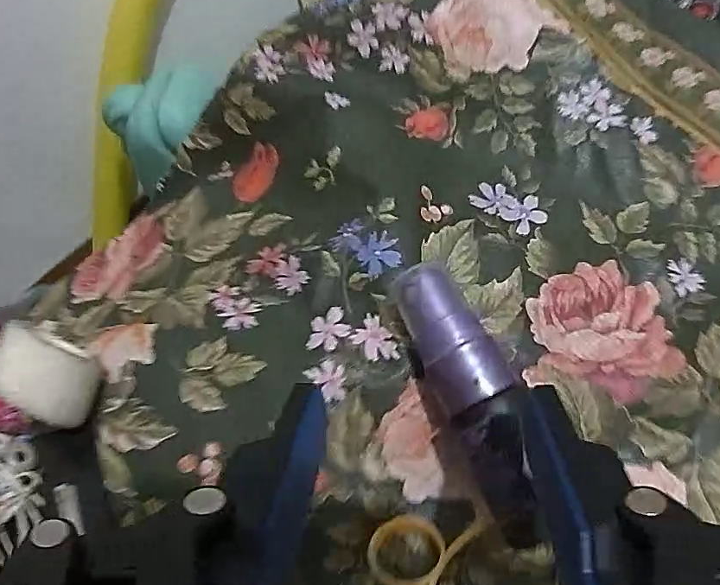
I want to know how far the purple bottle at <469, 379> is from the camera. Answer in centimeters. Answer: 14.4cm.
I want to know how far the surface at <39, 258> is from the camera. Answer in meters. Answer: 0.816m.
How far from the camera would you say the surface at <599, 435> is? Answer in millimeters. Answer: 153mm.
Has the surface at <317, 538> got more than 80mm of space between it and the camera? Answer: Yes.
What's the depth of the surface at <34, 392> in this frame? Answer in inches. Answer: 5.7in.
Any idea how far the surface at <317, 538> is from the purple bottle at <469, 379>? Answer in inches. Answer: 2.7in.
